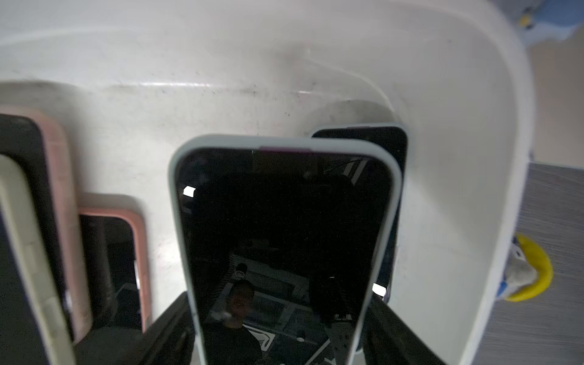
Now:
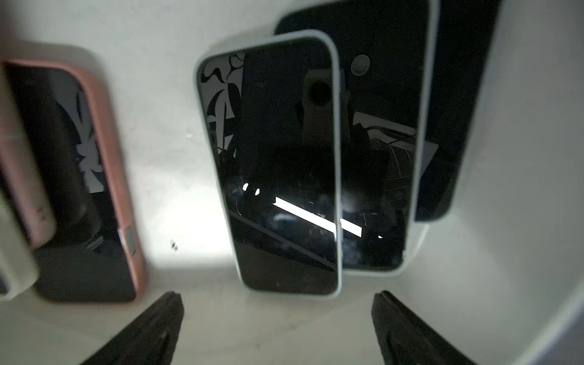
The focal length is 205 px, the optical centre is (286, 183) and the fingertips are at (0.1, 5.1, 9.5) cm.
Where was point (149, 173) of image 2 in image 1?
[167, 274]
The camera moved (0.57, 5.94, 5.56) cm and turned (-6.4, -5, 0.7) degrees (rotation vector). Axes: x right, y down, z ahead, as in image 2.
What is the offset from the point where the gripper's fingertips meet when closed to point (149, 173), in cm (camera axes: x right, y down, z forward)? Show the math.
Same point in image 1: (167, 274)
Lens distortion: small, but non-square pixels can throw off triangulation
Estimated depth ≈ 13.2 cm
Right of the camera = (x - centre x) * depth / focal length = (149 - 286) * 13.2 / 205 = -8.8 cm
Down from the camera = (y - centre y) * depth / focal length = (173 - 183) * 13.2 / 205 = -0.6 cm
From the fingertips = (right, down, depth) - fingertips = (-8.8, -0.6, 13.2) - (0.1, 5.1, 9.5) = (-8.9, -5.7, 3.7) cm
Between the fingers? no
